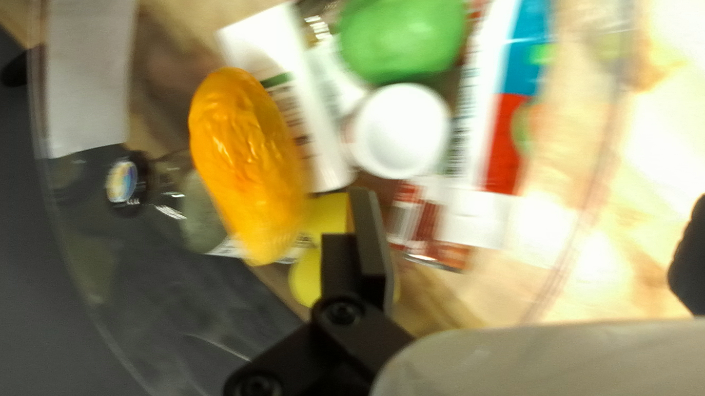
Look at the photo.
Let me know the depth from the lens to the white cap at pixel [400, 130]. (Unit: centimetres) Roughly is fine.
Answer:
28 centimetres
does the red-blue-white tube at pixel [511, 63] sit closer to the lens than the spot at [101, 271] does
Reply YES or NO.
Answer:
YES
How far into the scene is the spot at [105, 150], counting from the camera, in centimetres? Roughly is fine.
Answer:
33 centimetres
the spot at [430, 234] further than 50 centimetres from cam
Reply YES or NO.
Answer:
NO
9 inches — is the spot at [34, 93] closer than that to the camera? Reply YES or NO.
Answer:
NO
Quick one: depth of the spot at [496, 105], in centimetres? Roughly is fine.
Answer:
28 centimetres
